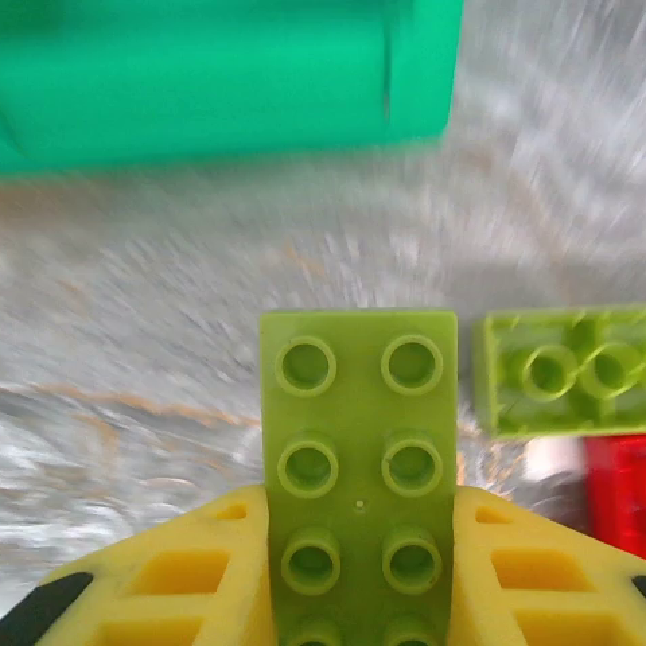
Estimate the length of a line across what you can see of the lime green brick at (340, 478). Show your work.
Actual span ≈ 3.1 cm
Endpoints: (265, 478), (455, 478)
Apparent span = 455 - 265 = 190 px
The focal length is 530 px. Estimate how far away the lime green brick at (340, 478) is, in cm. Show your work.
Distance = focal length × actual span / apparent span = 530 × 3.1 / 190 = 8.6 cm
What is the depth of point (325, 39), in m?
0.114
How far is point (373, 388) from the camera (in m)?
0.084
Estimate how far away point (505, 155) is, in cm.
15.9
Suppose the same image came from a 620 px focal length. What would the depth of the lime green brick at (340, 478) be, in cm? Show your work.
Distance = focal length × actual span / apparent span = 620 × 3.1 / 190 = 10.1 cm
